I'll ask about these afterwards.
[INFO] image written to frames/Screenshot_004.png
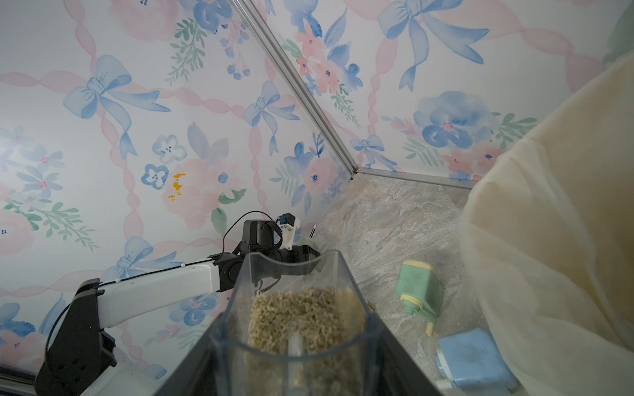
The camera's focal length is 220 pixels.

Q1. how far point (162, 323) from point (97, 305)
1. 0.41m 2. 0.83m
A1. 1

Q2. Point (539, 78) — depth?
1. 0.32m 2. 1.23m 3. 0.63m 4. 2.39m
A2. 1

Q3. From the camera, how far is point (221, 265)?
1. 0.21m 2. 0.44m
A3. 2

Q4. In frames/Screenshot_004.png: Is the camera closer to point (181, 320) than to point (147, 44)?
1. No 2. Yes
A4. 1

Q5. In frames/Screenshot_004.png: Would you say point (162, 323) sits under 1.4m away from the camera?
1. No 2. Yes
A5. 2

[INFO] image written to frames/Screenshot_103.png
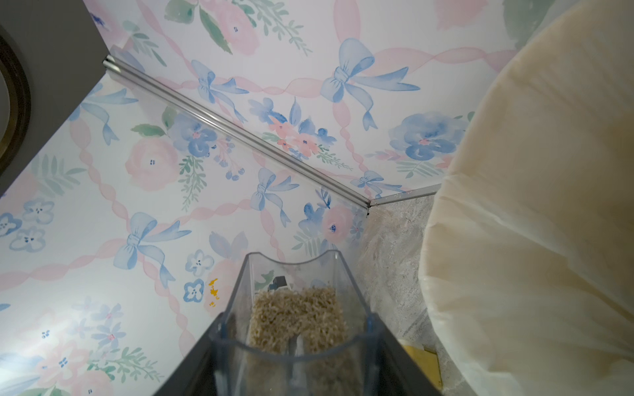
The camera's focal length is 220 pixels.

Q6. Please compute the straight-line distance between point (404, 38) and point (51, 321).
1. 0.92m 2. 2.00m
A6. 1

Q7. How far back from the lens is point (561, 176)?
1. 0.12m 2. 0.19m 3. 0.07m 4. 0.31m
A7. 2

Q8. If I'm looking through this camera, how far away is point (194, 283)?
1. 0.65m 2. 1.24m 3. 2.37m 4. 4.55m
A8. 1

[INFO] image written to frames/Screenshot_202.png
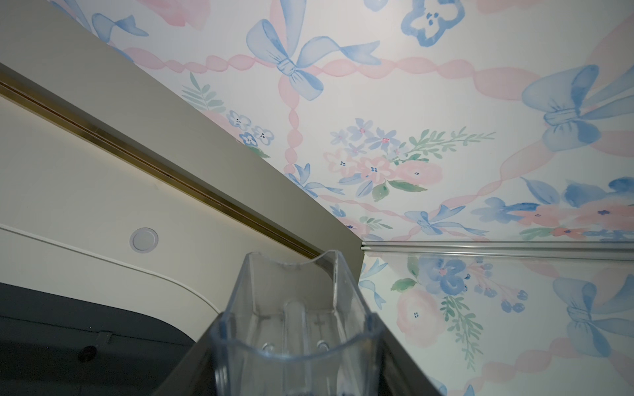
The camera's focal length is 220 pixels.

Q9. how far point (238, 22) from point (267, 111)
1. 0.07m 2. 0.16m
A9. 2

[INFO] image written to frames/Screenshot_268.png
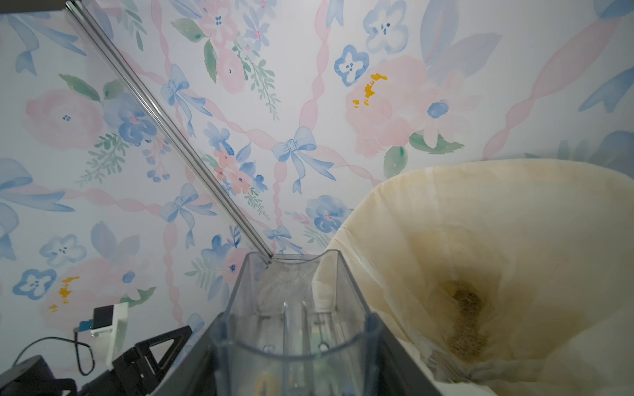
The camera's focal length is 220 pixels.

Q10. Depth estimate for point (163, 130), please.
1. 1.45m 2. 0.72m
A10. 2

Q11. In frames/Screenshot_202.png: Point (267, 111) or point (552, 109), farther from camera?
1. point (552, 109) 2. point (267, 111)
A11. 2

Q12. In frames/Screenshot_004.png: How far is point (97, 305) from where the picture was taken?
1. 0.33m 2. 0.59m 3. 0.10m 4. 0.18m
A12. 1

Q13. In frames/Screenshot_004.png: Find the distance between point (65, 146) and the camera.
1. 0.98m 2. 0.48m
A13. 2

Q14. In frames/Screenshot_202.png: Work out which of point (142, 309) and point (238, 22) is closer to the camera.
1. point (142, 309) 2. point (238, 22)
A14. 2

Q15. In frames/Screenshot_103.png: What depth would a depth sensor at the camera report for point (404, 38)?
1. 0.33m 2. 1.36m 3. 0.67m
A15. 1

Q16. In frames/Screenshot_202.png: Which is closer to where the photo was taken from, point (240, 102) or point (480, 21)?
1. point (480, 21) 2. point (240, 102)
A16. 1

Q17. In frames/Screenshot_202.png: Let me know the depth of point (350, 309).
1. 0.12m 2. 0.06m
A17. 1

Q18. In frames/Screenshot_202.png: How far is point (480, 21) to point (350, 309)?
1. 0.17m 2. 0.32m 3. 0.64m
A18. 2

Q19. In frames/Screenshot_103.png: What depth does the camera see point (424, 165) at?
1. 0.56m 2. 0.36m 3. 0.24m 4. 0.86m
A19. 1

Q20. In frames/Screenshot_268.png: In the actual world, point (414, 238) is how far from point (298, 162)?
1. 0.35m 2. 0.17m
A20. 1

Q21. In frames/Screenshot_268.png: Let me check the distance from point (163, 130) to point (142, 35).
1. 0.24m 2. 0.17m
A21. 1

